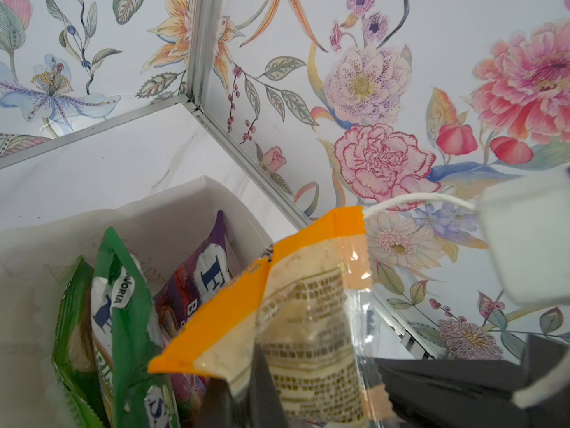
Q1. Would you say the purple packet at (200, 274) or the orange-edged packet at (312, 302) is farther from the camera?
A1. the purple packet

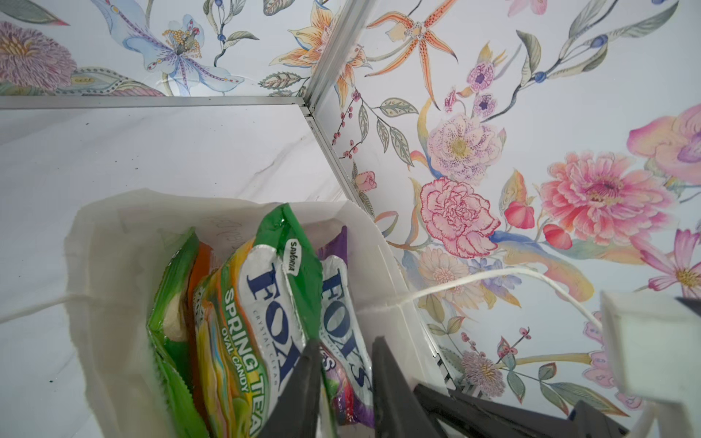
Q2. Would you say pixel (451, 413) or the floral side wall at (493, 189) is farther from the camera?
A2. the floral side wall at (493, 189)

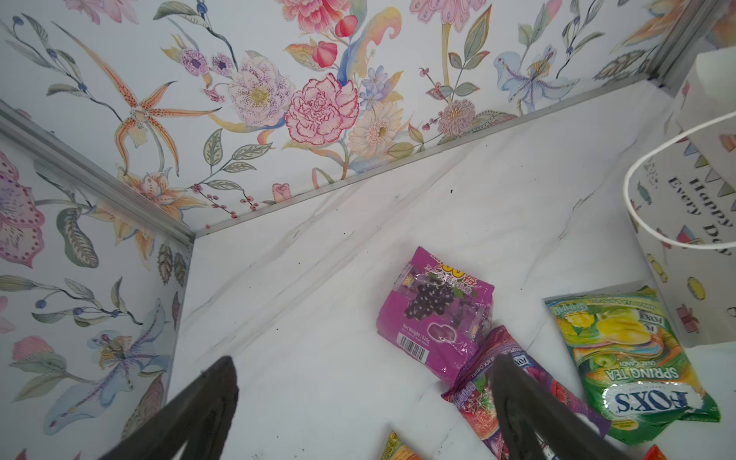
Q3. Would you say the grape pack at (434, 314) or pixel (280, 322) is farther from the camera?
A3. pixel (280, 322)

